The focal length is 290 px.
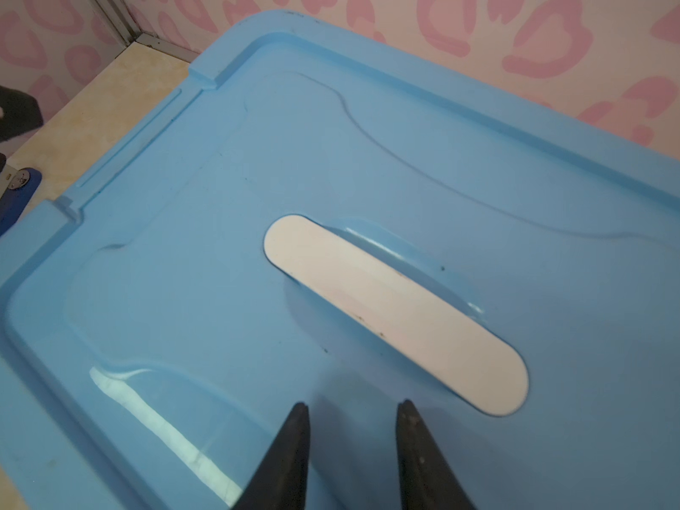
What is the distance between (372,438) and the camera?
0.317 feet

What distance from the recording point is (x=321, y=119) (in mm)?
150

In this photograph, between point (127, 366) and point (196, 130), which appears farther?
point (196, 130)

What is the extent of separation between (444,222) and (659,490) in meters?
0.104

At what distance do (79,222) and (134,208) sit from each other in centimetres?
2.6

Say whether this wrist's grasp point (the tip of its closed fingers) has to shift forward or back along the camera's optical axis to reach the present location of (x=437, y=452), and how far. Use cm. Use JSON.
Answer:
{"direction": "back", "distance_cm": 2.4}

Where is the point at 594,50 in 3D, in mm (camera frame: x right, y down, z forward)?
(205, -154, 223)

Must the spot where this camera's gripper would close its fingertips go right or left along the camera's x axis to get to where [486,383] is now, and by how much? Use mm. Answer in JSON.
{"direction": "right", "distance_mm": 49}

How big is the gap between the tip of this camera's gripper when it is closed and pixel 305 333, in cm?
3.2

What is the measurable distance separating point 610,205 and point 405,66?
0.377 ft

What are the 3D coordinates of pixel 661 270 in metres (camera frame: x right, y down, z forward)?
(0.126, 0.006, 0.107)

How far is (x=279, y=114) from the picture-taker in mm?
154

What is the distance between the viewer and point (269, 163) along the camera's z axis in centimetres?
14.3

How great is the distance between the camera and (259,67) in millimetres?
168

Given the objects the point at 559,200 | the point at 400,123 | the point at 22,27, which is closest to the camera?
the point at 559,200

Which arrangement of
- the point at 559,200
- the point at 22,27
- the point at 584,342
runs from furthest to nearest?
1. the point at 22,27
2. the point at 559,200
3. the point at 584,342

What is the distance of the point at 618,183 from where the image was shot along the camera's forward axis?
121 mm

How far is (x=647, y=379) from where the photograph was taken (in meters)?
0.095

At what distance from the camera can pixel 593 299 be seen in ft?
0.346

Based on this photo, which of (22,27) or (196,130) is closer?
(196,130)

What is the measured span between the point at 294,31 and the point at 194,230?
125 mm

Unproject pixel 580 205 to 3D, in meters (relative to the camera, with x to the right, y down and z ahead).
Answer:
(0.104, -0.020, 0.120)

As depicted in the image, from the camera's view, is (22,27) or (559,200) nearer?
(559,200)

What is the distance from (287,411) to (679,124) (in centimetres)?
36.4

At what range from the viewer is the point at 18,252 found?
0.134 meters

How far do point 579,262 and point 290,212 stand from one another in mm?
122

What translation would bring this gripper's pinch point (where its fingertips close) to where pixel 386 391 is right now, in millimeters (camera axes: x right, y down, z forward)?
(14, -5, 7)
